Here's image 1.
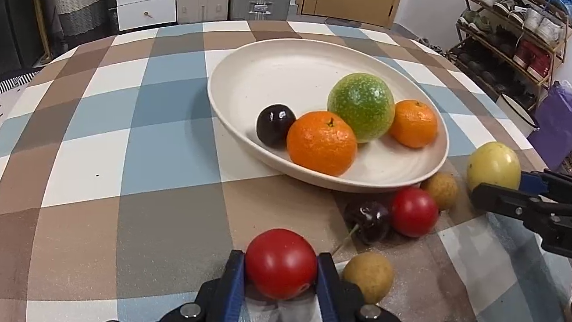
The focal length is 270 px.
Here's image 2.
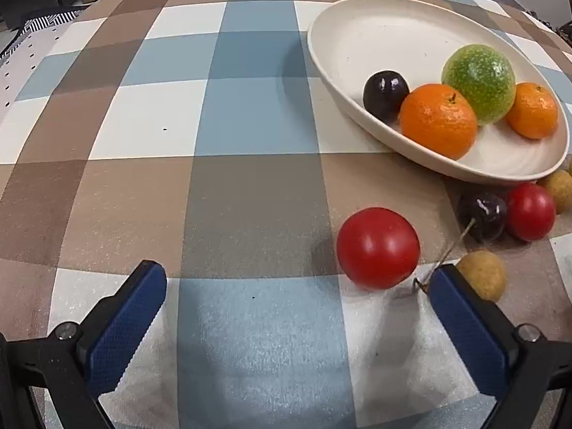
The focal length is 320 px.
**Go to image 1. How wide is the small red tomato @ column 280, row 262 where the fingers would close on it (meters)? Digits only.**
0.031

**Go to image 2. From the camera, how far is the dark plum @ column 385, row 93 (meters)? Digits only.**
0.165

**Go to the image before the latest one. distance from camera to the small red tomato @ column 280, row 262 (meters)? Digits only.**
0.109

